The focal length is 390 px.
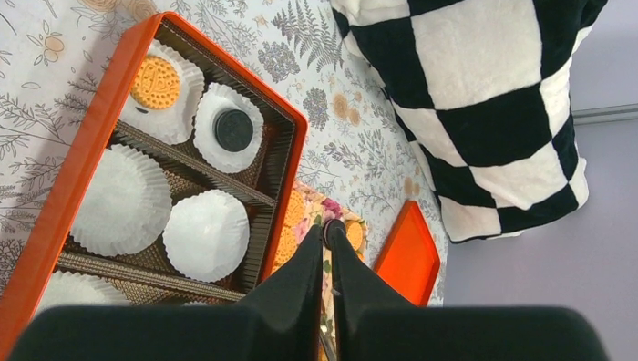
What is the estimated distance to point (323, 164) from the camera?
0.577m

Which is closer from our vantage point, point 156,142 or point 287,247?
point 156,142

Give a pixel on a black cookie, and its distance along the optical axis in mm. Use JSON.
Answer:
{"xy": [232, 129], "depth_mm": 434}

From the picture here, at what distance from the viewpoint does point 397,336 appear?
31mm

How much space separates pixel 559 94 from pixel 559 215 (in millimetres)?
334

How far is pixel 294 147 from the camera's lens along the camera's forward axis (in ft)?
1.502

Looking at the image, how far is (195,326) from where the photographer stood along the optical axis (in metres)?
0.032

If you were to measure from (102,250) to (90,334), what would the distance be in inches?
13.26

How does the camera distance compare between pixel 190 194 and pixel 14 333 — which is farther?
pixel 190 194

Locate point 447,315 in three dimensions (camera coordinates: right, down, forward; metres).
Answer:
(0.011, 0.011, 0.032)

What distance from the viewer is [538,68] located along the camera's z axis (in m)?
0.537

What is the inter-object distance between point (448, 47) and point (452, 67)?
0.029 meters

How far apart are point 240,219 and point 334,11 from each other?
1.212ft

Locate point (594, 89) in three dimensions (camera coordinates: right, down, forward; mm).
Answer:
(601, -198, 824)

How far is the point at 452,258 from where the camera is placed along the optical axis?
987 mm

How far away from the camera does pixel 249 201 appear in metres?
0.433

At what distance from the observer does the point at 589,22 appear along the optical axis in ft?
1.832

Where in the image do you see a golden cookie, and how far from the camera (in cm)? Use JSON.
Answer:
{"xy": [157, 82], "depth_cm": 36.5}
